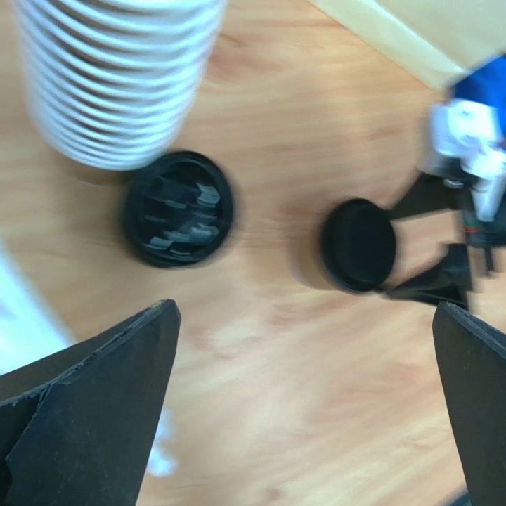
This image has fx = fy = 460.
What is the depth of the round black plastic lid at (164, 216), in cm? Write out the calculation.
True size ≈ 8.8 cm
Edges: (126, 236), (229, 184)
Size in the image = √((229 − 126)² + (236 − 184)²) = 115 px
Distance from the camera = focal length × true size / size in the image = 460 × 8.8 / 115 = 35.2 cm
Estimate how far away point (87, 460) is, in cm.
8.9
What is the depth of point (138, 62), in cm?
20.7
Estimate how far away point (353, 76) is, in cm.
56.2
